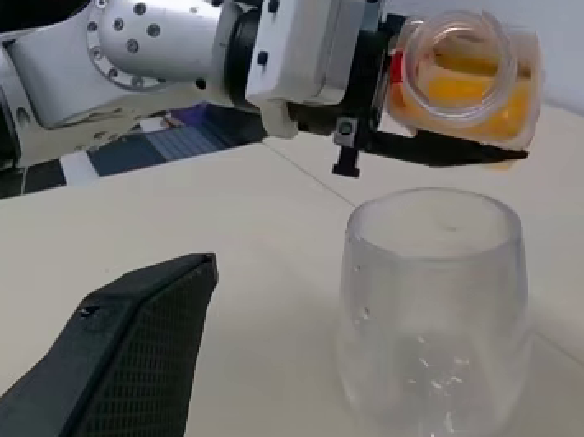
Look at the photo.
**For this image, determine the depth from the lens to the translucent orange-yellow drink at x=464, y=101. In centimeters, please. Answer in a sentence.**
The distance from the camera to the translucent orange-yellow drink at x=464, y=101 is 23.9 cm.

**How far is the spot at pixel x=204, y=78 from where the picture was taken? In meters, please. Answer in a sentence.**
From the viewpoint of this photo, the spot at pixel x=204, y=78 is 0.287 m away.

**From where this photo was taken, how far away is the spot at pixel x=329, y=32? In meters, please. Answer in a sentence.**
From the viewpoint of this photo, the spot at pixel x=329, y=32 is 0.232 m away.

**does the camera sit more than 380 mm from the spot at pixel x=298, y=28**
no

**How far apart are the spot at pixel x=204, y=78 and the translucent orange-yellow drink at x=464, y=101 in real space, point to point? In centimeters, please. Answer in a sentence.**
The 3D distance between the spot at pixel x=204, y=78 and the translucent orange-yellow drink at x=464, y=101 comes to 11.5 cm.

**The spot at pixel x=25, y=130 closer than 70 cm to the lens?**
yes

